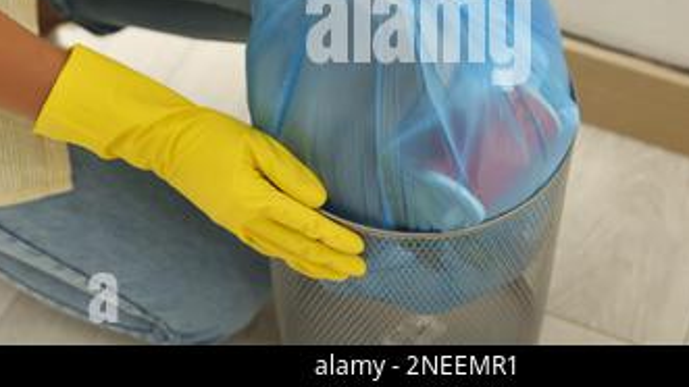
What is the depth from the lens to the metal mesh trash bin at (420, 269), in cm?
121.0
